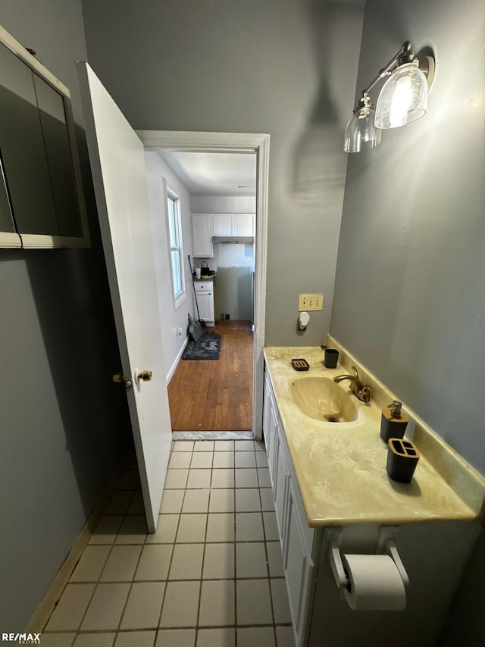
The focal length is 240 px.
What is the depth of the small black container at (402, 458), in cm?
73.9
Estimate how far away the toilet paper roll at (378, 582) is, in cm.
58.9
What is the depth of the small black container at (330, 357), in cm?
144.7
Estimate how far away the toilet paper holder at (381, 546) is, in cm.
65.6
